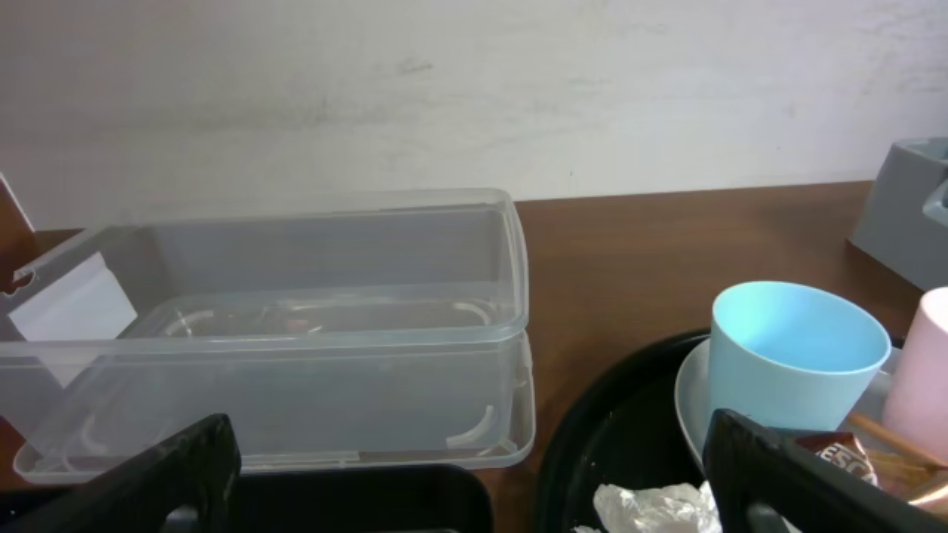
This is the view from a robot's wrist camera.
Should the end effector go left or right so it's aligned with the light-blue cup? Tell me briefly.
=> Should be right.
How far away along the pointing direction is the light-blue cup from the gripper fingertips (mm)? Tell me briefly.
=> The light-blue cup: 143 mm.
